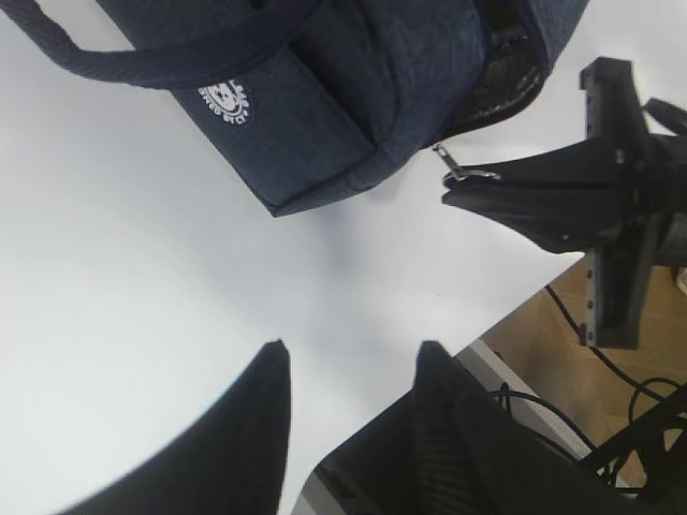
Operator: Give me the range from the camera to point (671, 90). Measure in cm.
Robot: Approx. 43.5 cm
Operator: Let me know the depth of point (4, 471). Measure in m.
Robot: Approx. 0.295 m
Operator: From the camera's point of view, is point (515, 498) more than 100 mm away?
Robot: No
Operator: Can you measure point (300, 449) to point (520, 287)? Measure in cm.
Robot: Approx. 19.9 cm
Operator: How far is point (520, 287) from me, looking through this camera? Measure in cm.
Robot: Approx. 40.2 cm
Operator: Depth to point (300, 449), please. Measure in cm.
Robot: Approx. 35.2 cm
